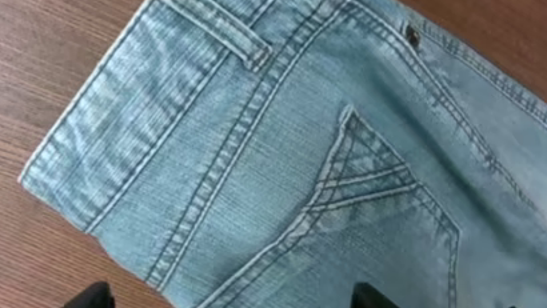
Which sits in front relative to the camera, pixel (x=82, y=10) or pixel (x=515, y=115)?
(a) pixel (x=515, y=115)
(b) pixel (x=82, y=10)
(b) pixel (x=82, y=10)
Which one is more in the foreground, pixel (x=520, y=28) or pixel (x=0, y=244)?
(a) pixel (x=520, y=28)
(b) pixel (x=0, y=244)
(b) pixel (x=0, y=244)
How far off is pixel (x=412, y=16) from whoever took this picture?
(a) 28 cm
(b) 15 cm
(a) 28 cm
